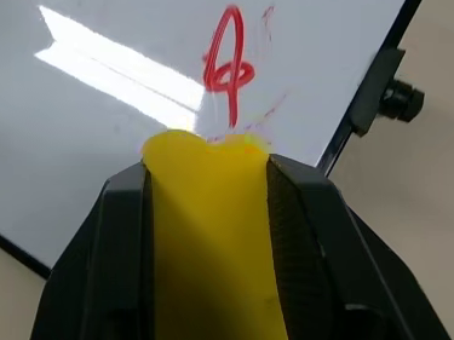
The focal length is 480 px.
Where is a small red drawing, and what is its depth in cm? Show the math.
Location: (237, 73)
Edges: (204, 72), (248, 62)
Span in pixels = √((248 - 204)² + (72 - 62)²) = 45 px
Physical span ≈ 1.4 cm
Depth = focal length × physical span / span in pixels = 480 × 1.4 / 45 = 14.9 cm
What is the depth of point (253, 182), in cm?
9.7
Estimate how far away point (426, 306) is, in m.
0.06
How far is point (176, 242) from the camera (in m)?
0.09
